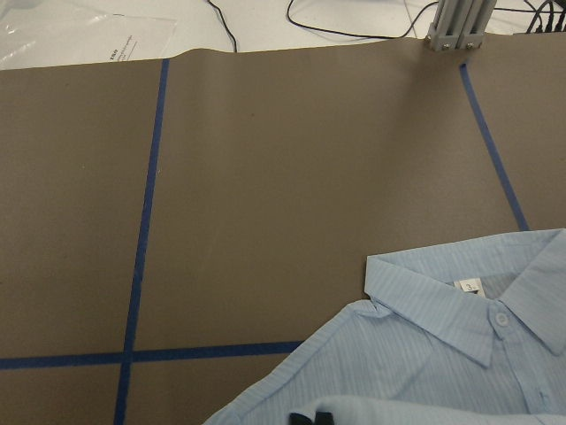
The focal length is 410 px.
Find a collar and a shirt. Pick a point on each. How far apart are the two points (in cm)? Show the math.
Collar: at (405, 281), depth ≈ 39.8 cm
Shirt: at (429, 343), depth ≈ 36.8 cm
Difference across the image ≈ 5.2 cm
Depth difference = 39.8 - 36.8 = 3.0 cm
Distance = √(difference across the image² + depth difference²) = √(5.2² + 3.0²) = 6.0 cm
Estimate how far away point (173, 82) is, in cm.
55.2
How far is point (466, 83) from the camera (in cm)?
52.8
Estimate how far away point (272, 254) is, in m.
0.422
